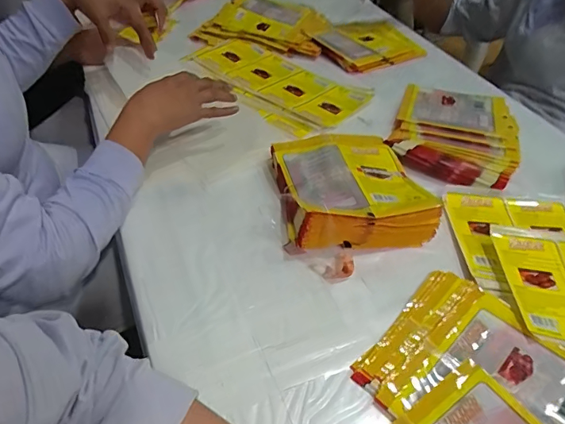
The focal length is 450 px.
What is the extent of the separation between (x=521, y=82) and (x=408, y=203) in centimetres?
65.2

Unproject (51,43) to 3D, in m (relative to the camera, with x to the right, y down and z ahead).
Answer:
(-0.370, -0.270, 0.721)

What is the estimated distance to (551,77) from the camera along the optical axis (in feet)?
3.138

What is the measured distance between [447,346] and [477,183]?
0.916 ft

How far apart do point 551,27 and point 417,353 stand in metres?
0.850

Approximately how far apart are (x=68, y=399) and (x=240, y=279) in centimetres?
24.7

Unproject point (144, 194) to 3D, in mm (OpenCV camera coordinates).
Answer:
(-180, -22, 588)

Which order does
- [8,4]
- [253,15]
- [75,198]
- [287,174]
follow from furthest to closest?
1. [253,15]
2. [8,4]
3. [287,174]
4. [75,198]

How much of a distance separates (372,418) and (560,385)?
0.184 meters

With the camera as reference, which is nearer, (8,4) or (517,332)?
(517,332)

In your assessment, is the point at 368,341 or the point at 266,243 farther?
the point at 266,243

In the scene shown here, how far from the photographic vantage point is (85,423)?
301 mm

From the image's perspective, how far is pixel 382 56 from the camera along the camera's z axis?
925 millimetres

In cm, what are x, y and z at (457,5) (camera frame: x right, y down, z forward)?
(43.3, -51.2, 111.4)

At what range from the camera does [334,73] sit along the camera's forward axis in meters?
0.881

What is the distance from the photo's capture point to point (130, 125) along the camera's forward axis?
1.839 ft

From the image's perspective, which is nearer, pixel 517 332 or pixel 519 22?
pixel 517 332

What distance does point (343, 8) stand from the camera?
3.701 ft

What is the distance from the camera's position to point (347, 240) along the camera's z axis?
0.551 meters

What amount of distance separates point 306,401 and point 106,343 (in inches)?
7.35

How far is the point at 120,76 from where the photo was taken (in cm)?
84.1

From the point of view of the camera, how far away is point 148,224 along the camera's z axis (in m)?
0.557

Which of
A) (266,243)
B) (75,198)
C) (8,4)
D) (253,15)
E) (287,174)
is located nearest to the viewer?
(75,198)
